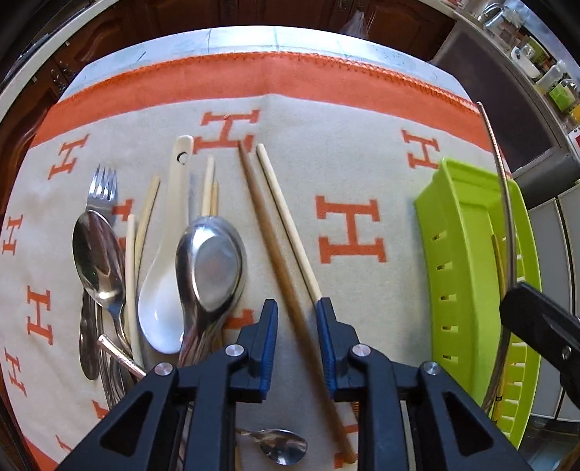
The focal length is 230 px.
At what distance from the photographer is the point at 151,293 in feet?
0.368

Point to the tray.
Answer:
[457,203]

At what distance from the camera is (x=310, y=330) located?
0.395 ft

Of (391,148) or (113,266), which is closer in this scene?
(113,266)

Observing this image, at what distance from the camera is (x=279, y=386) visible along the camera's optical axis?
11.1 centimetres

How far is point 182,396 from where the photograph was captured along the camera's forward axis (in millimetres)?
60

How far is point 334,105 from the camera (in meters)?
0.177

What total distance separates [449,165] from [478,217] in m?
0.085

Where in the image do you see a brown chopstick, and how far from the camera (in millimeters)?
(271,241), 134 millimeters

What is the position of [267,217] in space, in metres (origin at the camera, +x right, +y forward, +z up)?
(-0.013, 0.139, 0.011)

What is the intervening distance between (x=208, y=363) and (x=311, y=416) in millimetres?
84

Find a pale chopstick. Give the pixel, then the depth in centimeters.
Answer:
(290, 234), 13.5 centimeters

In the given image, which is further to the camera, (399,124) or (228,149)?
(399,124)

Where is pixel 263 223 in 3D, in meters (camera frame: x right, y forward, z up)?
(-0.016, 0.137, 0.007)

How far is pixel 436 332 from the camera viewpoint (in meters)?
0.123

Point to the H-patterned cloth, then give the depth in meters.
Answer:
(351,173), 0.156 meters

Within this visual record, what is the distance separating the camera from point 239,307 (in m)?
0.122

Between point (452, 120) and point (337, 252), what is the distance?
235 millimetres

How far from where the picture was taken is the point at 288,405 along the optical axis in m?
0.107

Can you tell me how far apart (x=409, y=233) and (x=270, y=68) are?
7.66 inches

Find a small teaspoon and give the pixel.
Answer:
(282, 449)

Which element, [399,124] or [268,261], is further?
[399,124]

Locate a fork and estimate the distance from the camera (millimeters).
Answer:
(102,184), 132 millimeters
